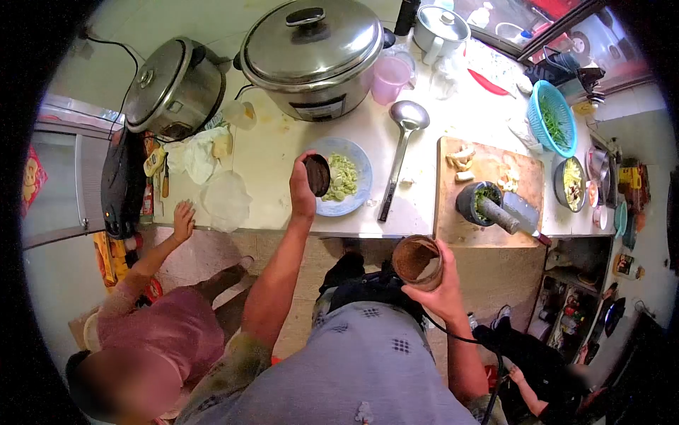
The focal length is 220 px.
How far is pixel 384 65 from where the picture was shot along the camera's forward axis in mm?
433

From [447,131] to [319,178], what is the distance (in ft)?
1.361

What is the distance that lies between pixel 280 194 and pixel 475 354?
2.064 feet

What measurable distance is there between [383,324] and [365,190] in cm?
32.5

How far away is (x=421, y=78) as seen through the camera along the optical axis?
1.790ft

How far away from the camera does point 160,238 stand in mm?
1608

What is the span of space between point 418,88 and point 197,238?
5.903 ft

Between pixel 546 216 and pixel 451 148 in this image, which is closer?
pixel 451 148

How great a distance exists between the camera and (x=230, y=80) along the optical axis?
528 mm

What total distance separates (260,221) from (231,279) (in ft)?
2.840

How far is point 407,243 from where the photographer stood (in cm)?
37.3

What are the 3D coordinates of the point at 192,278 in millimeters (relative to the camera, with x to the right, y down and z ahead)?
(-1465, 527, 1528)

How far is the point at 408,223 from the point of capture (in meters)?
0.592

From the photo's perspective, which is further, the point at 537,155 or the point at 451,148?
the point at 537,155

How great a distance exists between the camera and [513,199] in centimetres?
56.8

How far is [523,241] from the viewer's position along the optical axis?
585 millimetres

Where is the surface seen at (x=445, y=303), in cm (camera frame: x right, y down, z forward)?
(16.1, 14.6, 33.8)

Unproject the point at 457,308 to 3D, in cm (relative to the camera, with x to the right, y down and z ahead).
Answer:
(18.6, 15.7, 33.5)

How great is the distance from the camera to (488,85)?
0.562 meters

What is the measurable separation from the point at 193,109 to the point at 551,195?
132.7 cm
